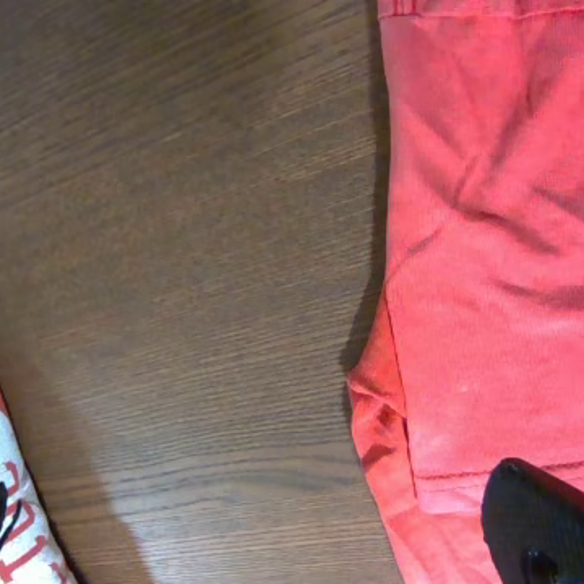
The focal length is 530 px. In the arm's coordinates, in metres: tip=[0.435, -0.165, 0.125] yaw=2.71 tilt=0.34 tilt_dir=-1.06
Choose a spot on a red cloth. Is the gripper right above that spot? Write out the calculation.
Red cloth: at (565, 351)
Where the gripper would land: (330, 304)
Error right in the picture ~ 0.087 m
Error up in the picture ~ -0.009 m
Picture right, in the arm's axes = (cos(yaw), sin(yaw)) = (cos(2.71), sin(2.71)) = (-0.908, 0.418)
Picture up, in the arm's axes = (-sin(yaw), cos(yaw)) = (-0.418, -0.908)
Move = error right * picture right + error up * picture up = 0.087 * (-0.908, 0.418) + (-0.009) * (-0.418, -0.908) = (-0.075, 0.045) m
New position = tip + move = (0.435, -0.165) + (-0.075, 0.045) = (0.360, -0.120) m
Distance to move = sqrt((-0.075)**2 + 0.045**2) = 0.087 m
Lined up (within 0.02 m)? 0.087 >= 0.02, so no
